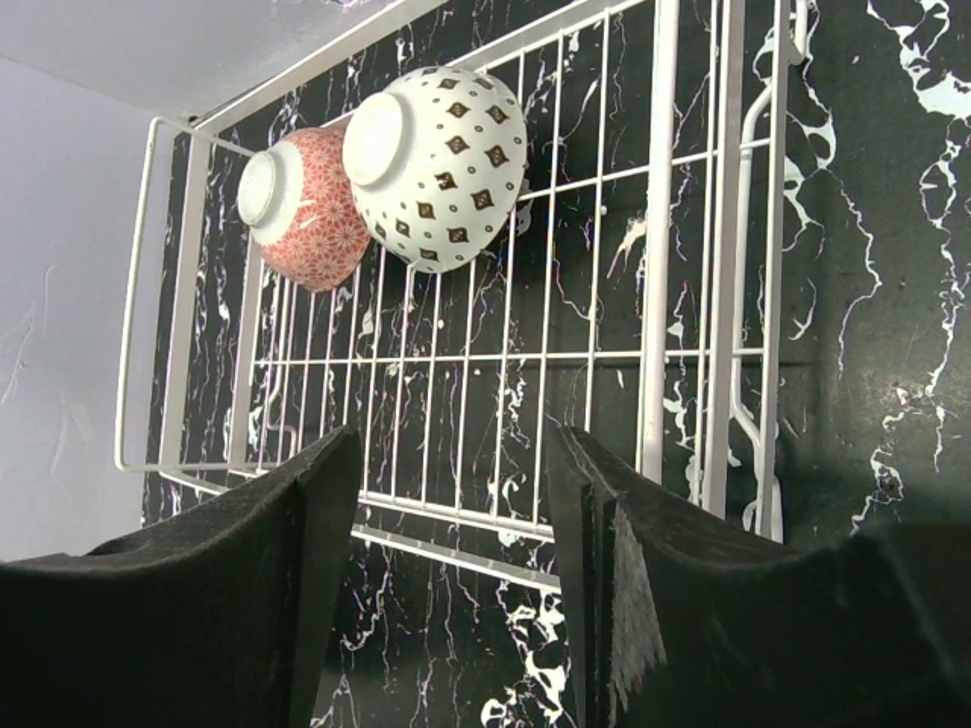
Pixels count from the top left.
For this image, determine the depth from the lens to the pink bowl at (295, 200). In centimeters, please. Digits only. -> 37
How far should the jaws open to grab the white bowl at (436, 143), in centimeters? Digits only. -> 10
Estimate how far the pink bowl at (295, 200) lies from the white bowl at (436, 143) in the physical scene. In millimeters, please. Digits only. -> 126
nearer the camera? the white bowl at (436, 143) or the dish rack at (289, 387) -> white bowl
